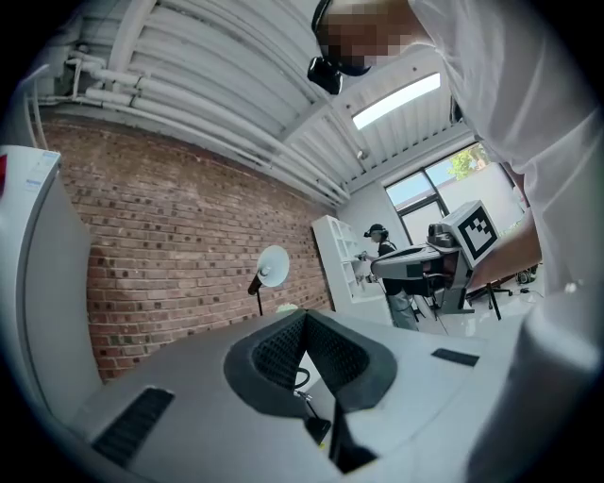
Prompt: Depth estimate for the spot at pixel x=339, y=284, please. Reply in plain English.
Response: The spot at pixel x=339, y=284 sits 169.8 cm from the camera.

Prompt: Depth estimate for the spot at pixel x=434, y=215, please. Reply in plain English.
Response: The spot at pixel x=434, y=215 sits 213.5 cm from the camera.

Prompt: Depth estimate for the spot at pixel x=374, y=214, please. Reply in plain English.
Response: The spot at pixel x=374, y=214 sits 254.6 cm from the camera.

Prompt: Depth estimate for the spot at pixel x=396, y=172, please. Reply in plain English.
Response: The spot at pixel x=396, y=172 sits 229.5 cm from the camera.

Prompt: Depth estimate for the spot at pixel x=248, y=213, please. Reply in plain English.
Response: The spot at pixel x=248, y=213 sits 127.8 cm from the camera.

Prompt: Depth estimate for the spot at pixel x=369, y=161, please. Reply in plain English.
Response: The spot at pixel x=369, y=161 sits 232.8 cm from the camera.

